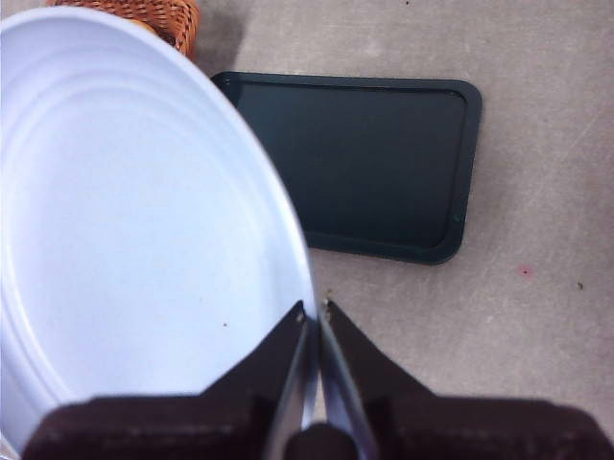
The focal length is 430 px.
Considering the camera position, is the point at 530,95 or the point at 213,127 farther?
the point at 530,95

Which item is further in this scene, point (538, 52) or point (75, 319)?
point (538, 52)

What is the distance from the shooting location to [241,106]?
1.391ft

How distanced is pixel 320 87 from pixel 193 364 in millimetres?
309

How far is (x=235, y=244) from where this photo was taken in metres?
0.148

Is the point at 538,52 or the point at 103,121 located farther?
the point at 538,52

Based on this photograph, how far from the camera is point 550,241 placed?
0.326 metres

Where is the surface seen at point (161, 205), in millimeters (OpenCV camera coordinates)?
(-54, -8, 154)

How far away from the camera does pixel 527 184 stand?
0.342m

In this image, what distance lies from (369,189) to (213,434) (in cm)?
32.7

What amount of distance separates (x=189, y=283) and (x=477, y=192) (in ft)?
0.868

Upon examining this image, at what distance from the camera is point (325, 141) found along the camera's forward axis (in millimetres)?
391

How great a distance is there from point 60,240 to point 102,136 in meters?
0.049

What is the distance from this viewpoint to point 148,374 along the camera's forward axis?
0.569 ft

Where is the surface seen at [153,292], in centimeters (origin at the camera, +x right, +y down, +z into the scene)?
(-6.1, 2.4, 16.5)

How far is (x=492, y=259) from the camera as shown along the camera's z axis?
333 millimetres

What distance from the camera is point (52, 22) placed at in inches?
5.31
